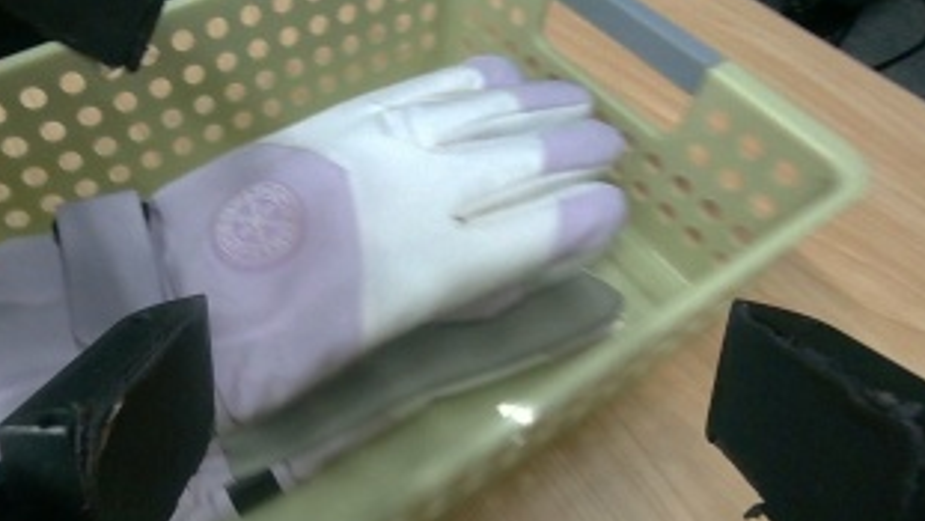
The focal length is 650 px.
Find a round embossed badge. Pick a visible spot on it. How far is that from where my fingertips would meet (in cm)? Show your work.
Where the fingertips would meet: at (448, 344), depth ≈ 11.2 cm
Round embossed badge: at (260, 218), depth ≈ 20.1 cm
Ahead = object depth - fingertip depth = 20.1 - 11.2 = 8.9 cm
Right of the fingertips ≈ -5.1 cm
Down from the fingertips ≈ -3.4 cm
Total distance = √(ahead² + right² + down²) = √(8.9² + (-5.1)² + (-3.4)²) = 10.8 cm
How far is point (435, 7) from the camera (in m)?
0.315
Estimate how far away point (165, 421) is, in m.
0.070
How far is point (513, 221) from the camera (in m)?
0.201
